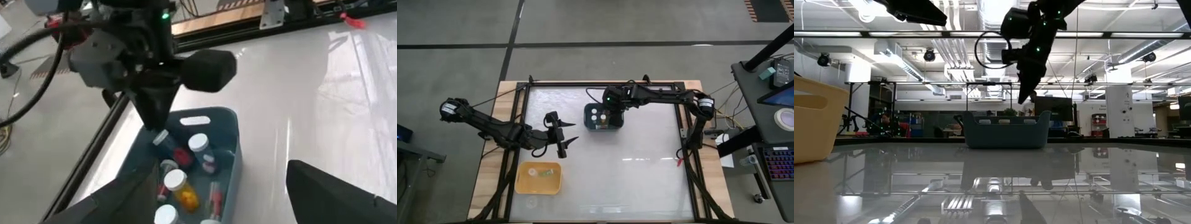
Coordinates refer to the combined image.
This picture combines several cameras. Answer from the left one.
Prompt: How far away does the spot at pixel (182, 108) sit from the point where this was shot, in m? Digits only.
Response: 0.555

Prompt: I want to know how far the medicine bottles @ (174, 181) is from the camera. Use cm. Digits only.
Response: 34.4

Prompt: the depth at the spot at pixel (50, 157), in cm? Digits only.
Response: 215.2

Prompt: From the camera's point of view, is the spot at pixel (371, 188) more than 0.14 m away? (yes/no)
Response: yes

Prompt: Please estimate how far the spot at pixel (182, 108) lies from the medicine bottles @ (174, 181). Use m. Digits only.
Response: 0.229

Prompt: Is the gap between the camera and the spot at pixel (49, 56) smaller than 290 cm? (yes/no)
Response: no

